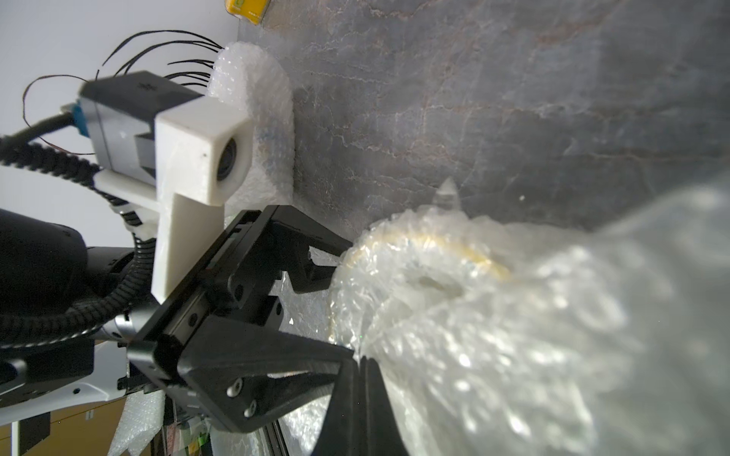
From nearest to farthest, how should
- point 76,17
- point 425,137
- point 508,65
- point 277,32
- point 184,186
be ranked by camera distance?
point 184,186
point 508,65
point 425,137
point 277,32
point 76,17

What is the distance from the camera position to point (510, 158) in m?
0.115

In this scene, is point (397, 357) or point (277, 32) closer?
point (397, 357)

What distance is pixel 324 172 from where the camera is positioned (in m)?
0.230

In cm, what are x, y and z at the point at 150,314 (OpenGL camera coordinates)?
(-10.8, -4.2, -13.3)

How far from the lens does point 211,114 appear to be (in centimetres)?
9.5

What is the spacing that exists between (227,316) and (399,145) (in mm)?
134

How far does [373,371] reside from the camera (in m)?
0.085

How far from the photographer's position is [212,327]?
111 millimetres

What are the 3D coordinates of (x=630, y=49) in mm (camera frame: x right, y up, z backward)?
(91, 56, -85)

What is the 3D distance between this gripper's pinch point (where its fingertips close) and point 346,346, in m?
0.019

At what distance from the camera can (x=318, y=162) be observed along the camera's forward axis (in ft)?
0.777

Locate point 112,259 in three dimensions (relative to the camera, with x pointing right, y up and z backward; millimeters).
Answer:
(-139, -17, -144)

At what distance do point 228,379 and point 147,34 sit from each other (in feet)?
1.792

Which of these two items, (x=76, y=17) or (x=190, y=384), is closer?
(x=190, y=384)

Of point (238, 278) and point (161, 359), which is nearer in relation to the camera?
point (161, 359)

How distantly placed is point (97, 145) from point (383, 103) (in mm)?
146

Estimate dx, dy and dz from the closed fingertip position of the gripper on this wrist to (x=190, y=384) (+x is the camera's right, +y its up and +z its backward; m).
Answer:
(-0.068, -0.009, -0.008)

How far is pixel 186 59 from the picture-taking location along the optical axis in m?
0.455

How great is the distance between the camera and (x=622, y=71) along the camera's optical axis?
0.087 meters

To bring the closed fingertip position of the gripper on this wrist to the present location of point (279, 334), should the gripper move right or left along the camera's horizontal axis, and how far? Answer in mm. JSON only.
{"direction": "left", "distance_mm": 37}

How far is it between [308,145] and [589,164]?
0.695 feet

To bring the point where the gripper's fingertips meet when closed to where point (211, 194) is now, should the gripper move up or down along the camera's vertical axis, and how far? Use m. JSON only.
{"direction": "up", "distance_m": 0.062}

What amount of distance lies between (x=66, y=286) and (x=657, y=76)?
262mm

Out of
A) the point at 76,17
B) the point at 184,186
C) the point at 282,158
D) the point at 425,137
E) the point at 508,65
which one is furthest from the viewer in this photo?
the point at 76,17

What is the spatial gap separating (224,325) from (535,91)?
0.536 feet

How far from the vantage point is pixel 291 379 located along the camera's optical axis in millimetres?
130
